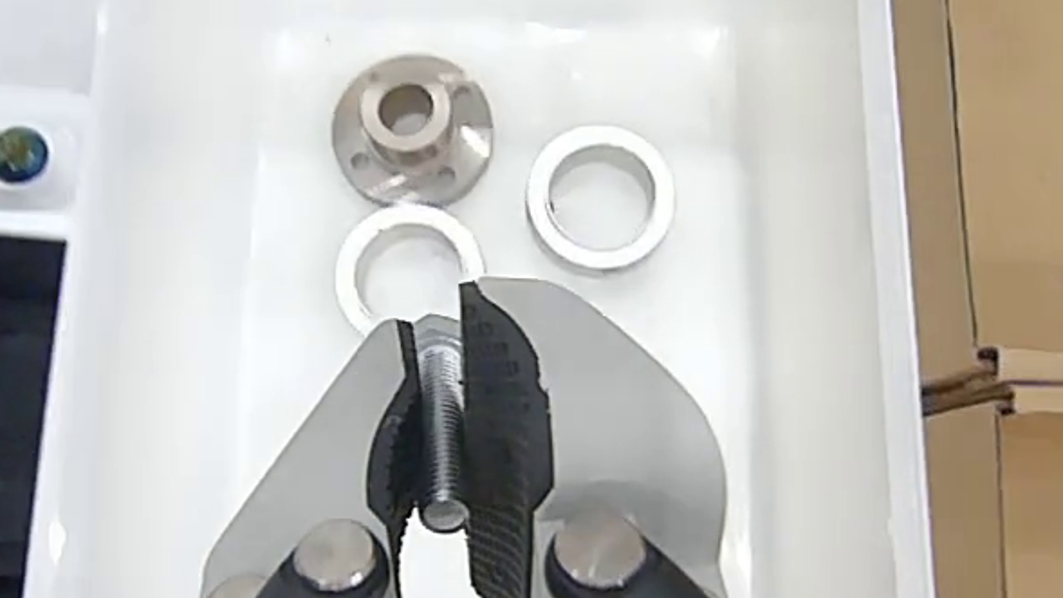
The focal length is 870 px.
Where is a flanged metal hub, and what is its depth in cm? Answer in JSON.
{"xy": [412, 130], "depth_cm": 29.8}
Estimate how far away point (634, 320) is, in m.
0.295
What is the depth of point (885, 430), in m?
0.193
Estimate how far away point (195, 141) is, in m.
0.282
